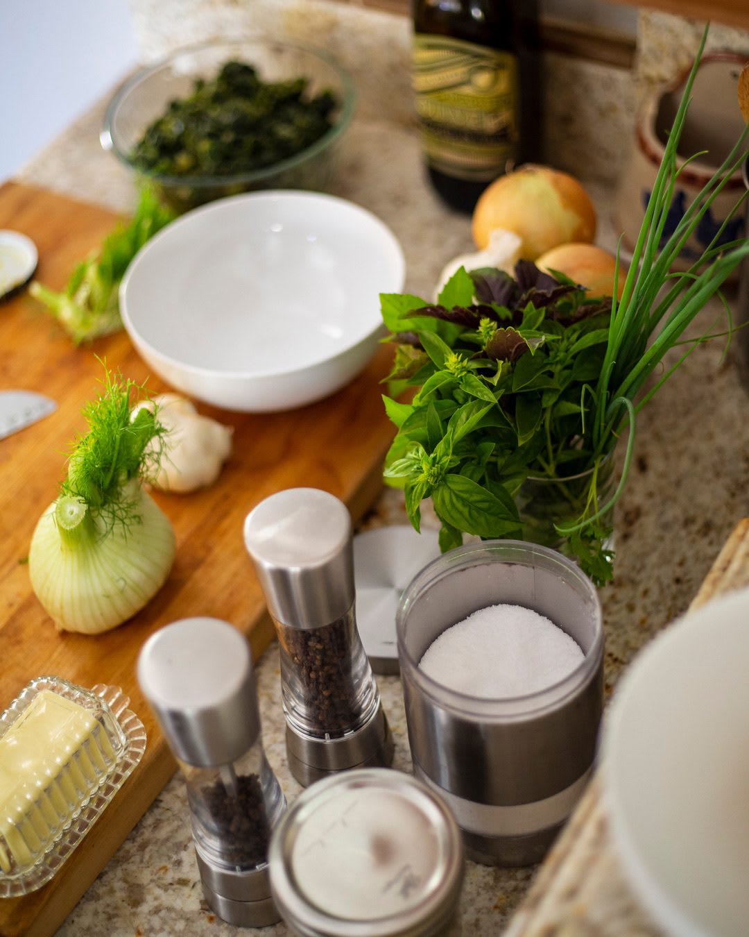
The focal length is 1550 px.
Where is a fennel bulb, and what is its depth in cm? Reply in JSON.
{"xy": [104, 522], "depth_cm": 96.4}
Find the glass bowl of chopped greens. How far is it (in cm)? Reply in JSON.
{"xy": [231, 121], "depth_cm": 126.9}
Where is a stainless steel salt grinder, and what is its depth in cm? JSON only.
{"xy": [216, 758], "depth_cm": 78.7}
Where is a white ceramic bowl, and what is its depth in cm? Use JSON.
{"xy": [263, 298], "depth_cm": 122.5}
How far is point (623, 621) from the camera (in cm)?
99.8
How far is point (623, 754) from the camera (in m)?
0.69
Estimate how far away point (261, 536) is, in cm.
81.7
